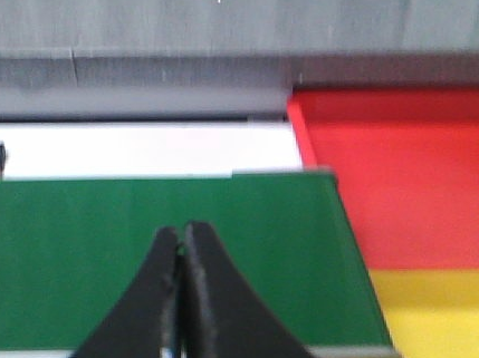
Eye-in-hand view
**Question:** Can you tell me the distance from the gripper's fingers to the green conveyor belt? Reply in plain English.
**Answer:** Roughly 26.1 cm.

